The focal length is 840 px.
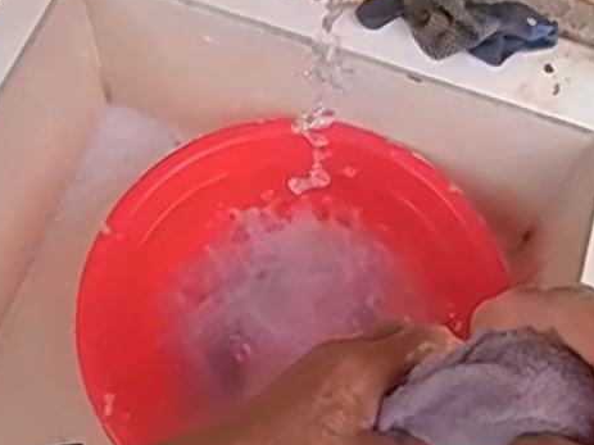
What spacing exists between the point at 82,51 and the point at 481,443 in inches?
19.38

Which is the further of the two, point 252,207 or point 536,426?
point 252,207

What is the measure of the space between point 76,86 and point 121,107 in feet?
0.255

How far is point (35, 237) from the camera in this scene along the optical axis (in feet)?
2.305

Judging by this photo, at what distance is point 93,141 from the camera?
763 mm

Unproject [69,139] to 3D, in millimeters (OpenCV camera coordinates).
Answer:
(-191, -70, 706)

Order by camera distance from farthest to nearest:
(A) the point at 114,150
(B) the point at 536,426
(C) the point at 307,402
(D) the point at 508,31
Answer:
(A) the point at 114,150 → (D) the point at 508,31 → (C) the point at 307,402 → (B) the point at 536,426

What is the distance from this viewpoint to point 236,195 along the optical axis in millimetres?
691

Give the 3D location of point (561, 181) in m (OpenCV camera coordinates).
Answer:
(0.199, -0.031, 0.638)

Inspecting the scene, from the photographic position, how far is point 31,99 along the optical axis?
0.621 meters

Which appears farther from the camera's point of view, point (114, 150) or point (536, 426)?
point (114, 150)

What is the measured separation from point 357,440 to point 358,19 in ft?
1.091

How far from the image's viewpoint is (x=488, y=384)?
0.311 meters

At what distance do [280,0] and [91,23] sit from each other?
16.9 centimetres

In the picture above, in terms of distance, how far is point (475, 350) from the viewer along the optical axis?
1.082 feet

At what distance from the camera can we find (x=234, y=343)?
67.0 centimetres

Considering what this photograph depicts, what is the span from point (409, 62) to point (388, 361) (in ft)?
0.932

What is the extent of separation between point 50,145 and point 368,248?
0.272 m

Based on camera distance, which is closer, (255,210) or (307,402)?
(307,402)

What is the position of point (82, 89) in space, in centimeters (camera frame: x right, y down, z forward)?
(-17.9, -11.1, 70.2)

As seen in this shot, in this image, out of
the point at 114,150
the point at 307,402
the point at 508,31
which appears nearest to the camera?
the point at 307,402

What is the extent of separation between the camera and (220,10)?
616mm

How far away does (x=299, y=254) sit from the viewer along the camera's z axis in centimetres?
69.6
